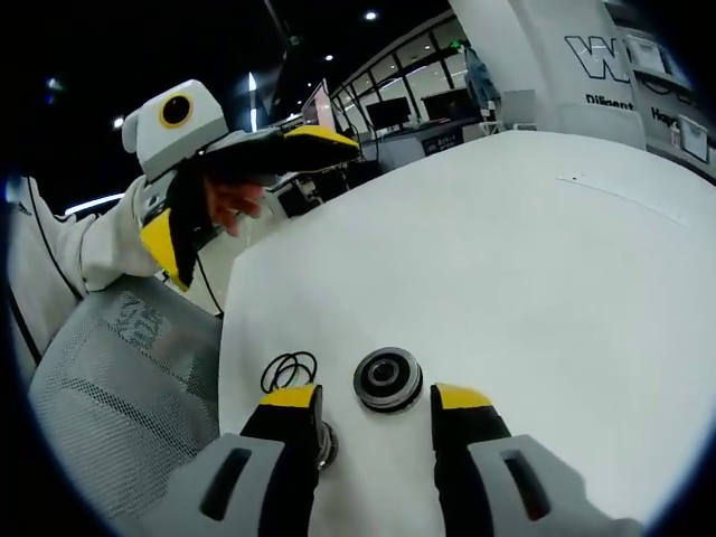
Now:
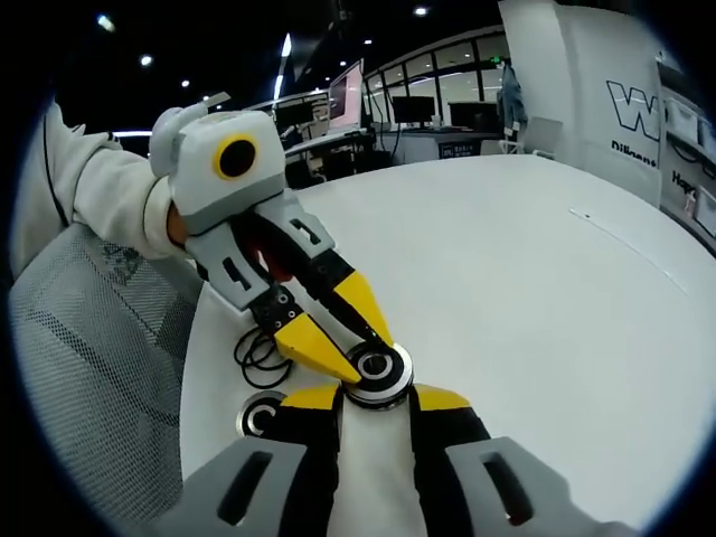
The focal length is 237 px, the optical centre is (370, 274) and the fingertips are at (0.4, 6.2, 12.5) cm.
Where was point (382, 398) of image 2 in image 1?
[392, 402]
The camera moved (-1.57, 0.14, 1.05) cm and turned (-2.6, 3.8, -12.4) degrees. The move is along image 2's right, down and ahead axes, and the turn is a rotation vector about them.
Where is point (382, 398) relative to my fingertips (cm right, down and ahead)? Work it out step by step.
Match in image 1: (392, 402)
Lens distortion: noticeable, but triangulation still works here
Without the rotation = (392, 402) rotated by (2.6, -3.8, 12.4) degrees = (350, 388)
Parallax in x = 350 - 382 = -32 px
Pixels from centre = 350 - 370 = -20 px
Depth = (focal length * move right - pixels from centre * move ahead) / parallax = (237 * (-1.57) - (-20) * 1.05) / (-32) = (-372.09 - (-21)) / (-32) = -351.09 / (-32) = 11.0 cm
Right of the camera ~ 0.6 cm
Down from the camera ~ 6.4 cm
Offset = (right, down, depth) - fingertips = (0.6, 6.4, 11.0) - (0.4, 6.2, 12.5) = (0.2, 0.2, -1.5) cm
Would closing now pinch that exact spot? yes
